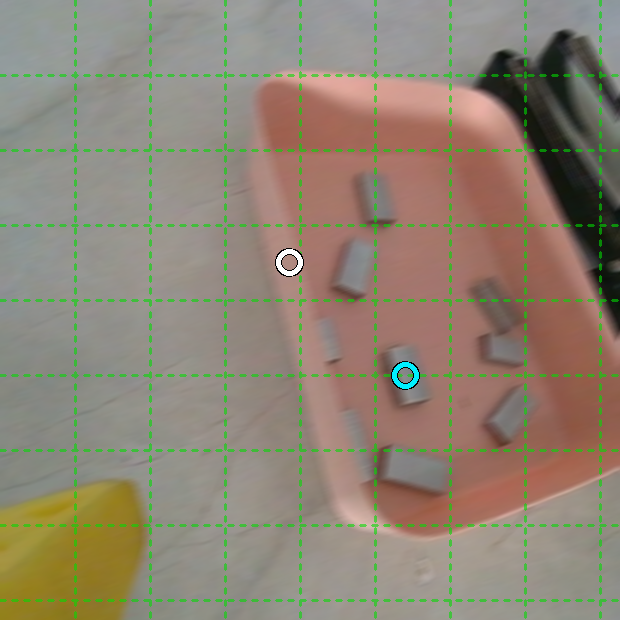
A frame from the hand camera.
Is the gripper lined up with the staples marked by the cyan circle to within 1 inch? No
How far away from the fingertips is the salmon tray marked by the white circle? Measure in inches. 4.6
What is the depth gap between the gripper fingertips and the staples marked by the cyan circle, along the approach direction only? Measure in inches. 4.9
